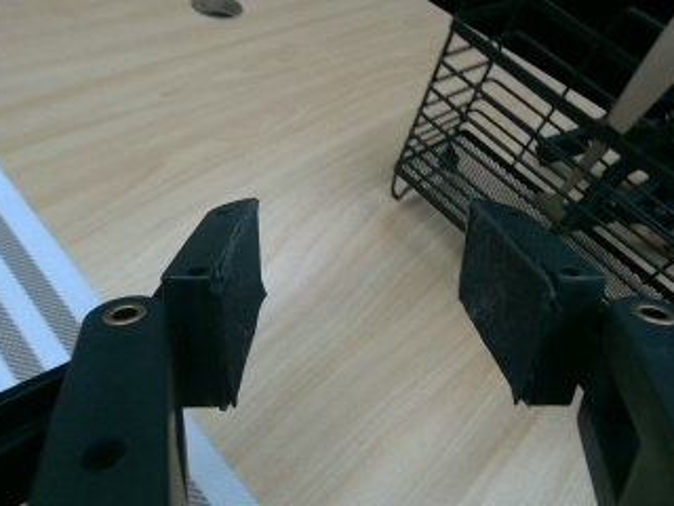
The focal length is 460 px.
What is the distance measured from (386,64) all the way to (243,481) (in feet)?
1.252

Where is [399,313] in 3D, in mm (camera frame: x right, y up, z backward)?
(36, -35, -269)

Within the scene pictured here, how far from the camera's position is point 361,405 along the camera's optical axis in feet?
0.753

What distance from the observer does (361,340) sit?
0.252 m

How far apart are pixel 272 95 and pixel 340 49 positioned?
11.2 centimetres

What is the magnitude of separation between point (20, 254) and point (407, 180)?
0.230 meters

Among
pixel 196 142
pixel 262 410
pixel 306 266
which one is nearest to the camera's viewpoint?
pixel 262 410

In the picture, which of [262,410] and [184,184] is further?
[184,184]

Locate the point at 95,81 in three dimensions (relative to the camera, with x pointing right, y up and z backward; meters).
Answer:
(-0.179, 0.128, -0.335)

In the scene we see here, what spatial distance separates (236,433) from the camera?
0.209 m

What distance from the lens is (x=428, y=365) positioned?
0.252 m

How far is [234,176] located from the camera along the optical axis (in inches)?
12.08

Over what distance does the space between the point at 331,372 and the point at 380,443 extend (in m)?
0.042

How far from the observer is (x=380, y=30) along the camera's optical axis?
0.481 m

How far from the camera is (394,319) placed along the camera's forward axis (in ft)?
0.870

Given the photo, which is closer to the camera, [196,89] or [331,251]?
[331,251]

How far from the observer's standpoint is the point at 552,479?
227mm

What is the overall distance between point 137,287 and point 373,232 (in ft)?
0.483

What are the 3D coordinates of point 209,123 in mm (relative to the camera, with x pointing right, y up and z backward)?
(-94, 95, -334)

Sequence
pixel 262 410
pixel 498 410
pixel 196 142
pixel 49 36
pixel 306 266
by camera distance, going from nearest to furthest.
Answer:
pixel 262 410, pixel 498 410, pixel 306 266, pixel 196 142, pixel 49 36

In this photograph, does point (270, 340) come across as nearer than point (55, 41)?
Yes

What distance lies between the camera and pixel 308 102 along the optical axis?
37.5 centimetres

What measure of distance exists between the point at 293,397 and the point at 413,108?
282 millimetres
